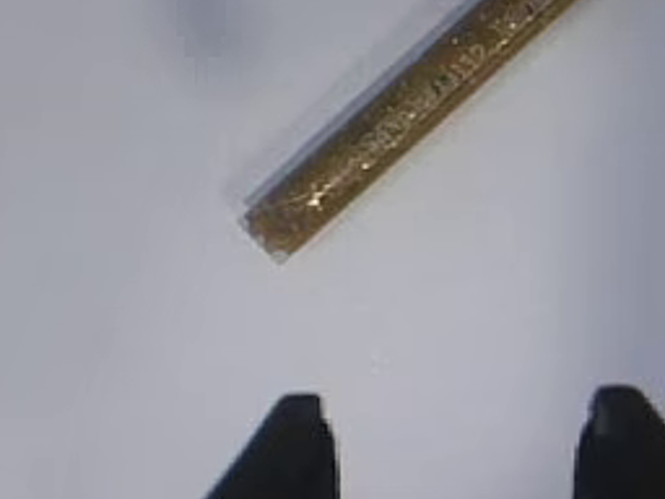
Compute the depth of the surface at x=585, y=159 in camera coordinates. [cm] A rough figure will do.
29 centimeters.
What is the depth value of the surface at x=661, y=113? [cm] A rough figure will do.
28 centimeters.
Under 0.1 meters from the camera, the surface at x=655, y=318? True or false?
False.
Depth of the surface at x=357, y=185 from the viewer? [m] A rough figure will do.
0.29 meters.
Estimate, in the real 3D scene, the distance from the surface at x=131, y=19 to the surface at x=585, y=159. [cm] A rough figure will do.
11 centimeters.
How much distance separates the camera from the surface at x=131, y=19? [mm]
290 millimeters.
